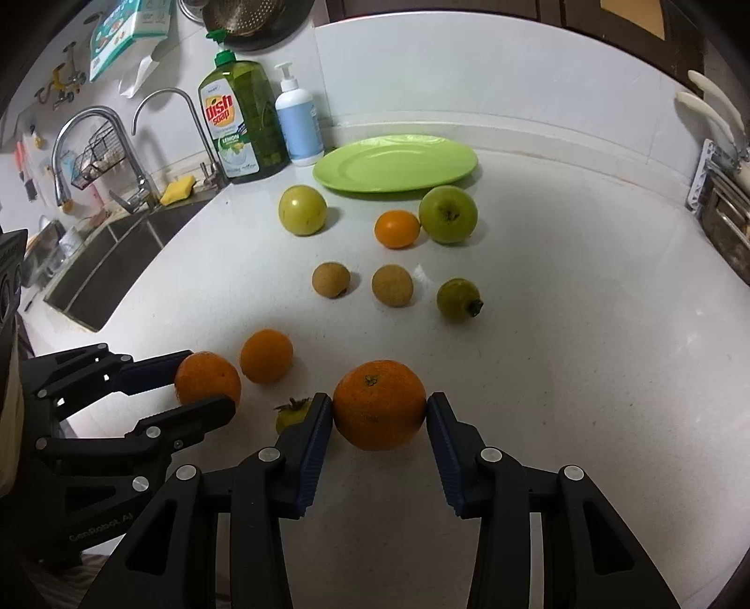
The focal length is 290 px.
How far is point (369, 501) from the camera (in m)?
0.127
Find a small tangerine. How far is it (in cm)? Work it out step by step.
Position in the image: (396, 228)
Endpoints: (373, 229), (420, 229)
Size in the image = 420 − 373 = 47 px
Physical size ≈ 3.9 cm
Distance from the camera = focal length × physical size / size in the image = 290 × 3.9 / 47 = 24.1 cm
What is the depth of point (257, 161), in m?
0.388
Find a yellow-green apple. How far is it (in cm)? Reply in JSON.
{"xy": [302, 210], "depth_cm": 25.0}
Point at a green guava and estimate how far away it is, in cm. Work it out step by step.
Position in the image: (457, 300)
Endpoints: (438, 309), (478, 290)
Size in the image = √((478 − 438)² + (309 − 290)²) = 44 px
Physical size ≈ 2.9 cm
Distance from the camera = focal length × physical size / size in the image = 290 × 2.9 / 44 = 19.1 cm
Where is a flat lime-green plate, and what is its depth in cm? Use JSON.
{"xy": [399, 164], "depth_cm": 36.1}
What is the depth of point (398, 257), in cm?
23.8
